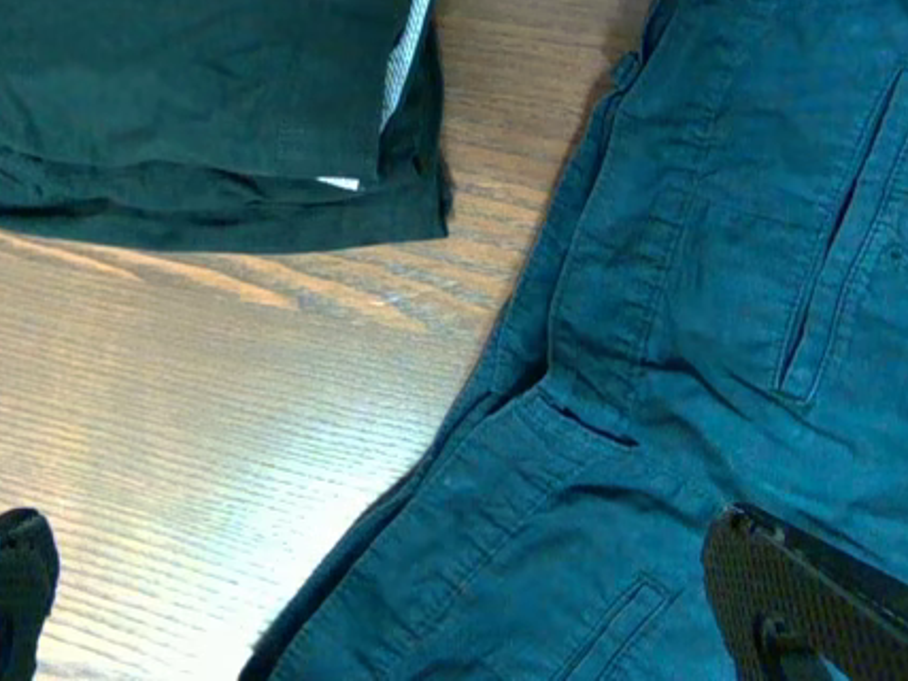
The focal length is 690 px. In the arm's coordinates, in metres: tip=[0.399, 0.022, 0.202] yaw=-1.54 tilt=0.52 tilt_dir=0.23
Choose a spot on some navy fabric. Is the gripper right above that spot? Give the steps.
Navy fabric: pixel (770, 347)
Going straight down, the gripper lands at: (432, 399)
Error right in the picture ≈ 0.141 m
Error up in the picture ≈ 0.025 m
Picture right, in the arm's axes = (cos(yaw), sin(yaw)) = (cos(-1.54), sin(-1.54)) = (0.031, -1.000)
Picture up, in the arm's axes = (-sin(yaw), cos(yaw)) = (1.000, 0.031)
Move = error right · picture right + error up · picture up = 0.141 · (0.031, -1.000) + 0.025 · (1.000, 0.031) = (0.029, -0.140) m
New position = tip + move = (0.399, 0.022) + (0.029, -0.140) = (0.428, -0.118) m
Distance to move = √(0.029² + (-0.140)²) = 0.143 m
Lined up (within 0.02 m)? 0.143 ≥ 0.02, so no
